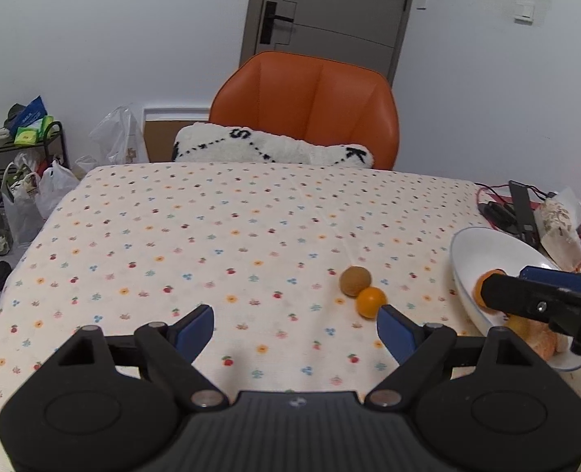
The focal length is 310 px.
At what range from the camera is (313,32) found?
1.34 metres

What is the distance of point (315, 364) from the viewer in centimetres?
19.7

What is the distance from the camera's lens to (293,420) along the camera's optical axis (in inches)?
2.06

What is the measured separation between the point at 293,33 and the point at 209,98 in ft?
1.85

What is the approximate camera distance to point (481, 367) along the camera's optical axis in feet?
0.21

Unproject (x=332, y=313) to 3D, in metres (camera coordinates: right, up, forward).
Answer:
(0.033, -0.062, 0.237)

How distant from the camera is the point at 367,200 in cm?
40.6

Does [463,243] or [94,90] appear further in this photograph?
[94,90]

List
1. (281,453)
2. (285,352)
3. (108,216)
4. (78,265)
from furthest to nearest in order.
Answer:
1. (108,216)
2. (78,265)
3. (285,352)
4. (281,453)

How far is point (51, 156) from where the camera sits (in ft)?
3.95

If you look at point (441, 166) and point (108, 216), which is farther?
point (441, 166)

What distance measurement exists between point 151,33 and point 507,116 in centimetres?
163.9

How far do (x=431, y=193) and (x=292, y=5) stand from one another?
1353 mm

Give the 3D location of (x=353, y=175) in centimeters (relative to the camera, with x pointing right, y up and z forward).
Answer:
(10.0, 9.6, 47.0)

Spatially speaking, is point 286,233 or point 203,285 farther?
point 286,233

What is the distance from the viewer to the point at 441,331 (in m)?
0.09

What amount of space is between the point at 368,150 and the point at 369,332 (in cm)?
55.9

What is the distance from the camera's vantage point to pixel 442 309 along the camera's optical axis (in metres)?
0.25

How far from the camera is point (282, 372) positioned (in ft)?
0.62

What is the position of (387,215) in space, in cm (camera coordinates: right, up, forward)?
(12.5, 2.7, 38.0)

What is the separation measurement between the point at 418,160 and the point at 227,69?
3.583 feet

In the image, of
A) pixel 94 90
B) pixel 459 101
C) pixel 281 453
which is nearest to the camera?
pixel 281 453

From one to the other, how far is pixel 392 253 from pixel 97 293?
28.6cm
